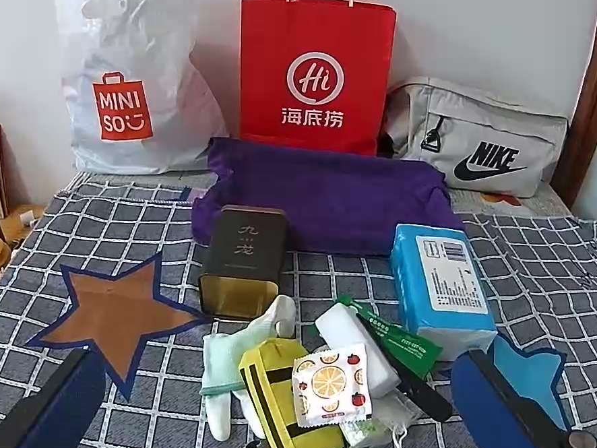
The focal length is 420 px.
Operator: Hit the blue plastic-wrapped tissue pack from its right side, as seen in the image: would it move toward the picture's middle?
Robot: Yes.
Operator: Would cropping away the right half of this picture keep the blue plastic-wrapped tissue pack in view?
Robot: No.
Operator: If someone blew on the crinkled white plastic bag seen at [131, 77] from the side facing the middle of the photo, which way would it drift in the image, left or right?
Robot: Left.
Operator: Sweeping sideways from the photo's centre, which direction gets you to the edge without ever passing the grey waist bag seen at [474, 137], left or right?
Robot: Left.
